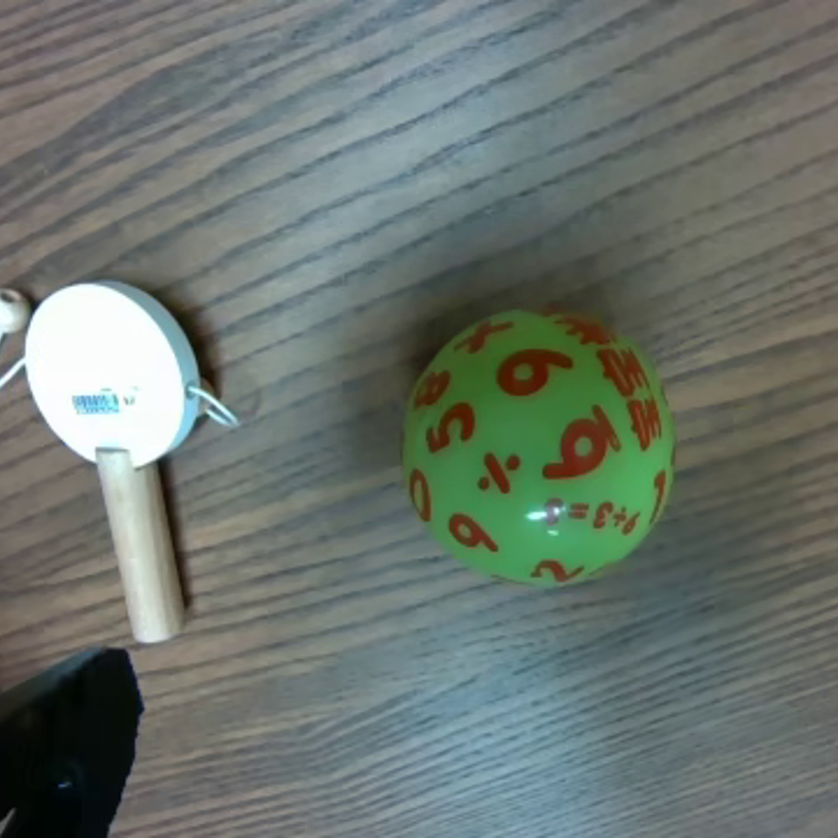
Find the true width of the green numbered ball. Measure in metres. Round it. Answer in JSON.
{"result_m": 0.06}
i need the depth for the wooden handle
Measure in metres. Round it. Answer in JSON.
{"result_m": 0.21}
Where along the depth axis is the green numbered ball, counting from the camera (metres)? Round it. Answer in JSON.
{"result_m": 0.15}
